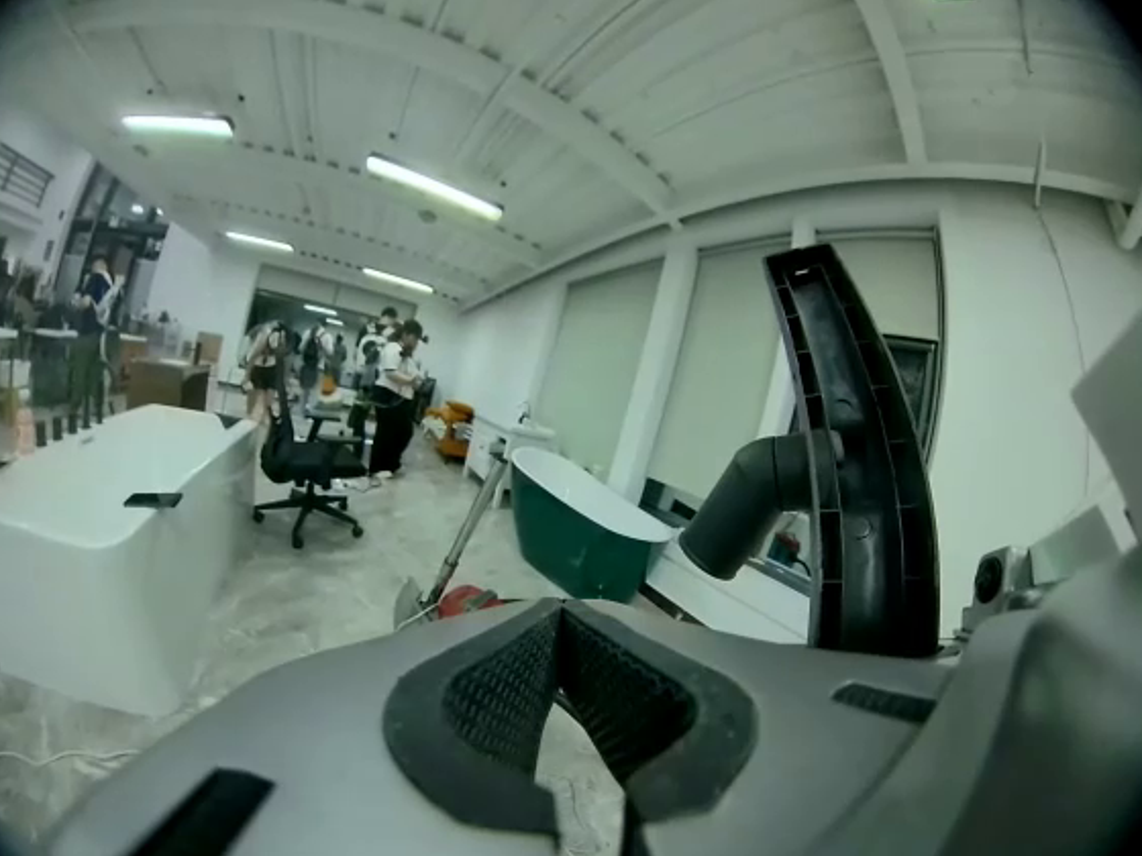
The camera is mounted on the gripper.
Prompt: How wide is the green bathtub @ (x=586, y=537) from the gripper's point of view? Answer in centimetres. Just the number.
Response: 96.0

